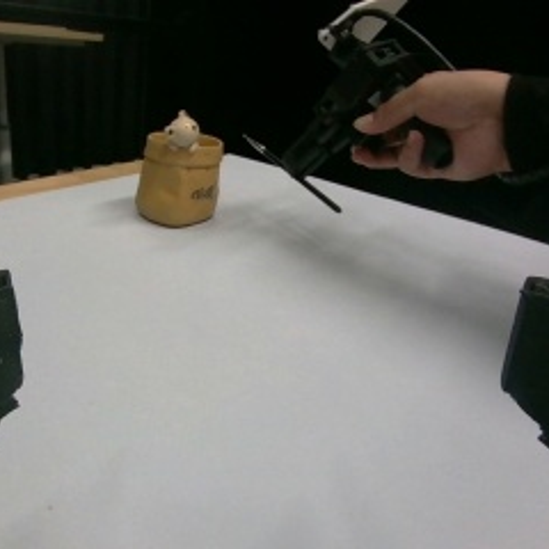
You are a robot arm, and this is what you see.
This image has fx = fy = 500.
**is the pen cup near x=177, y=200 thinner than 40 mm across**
no

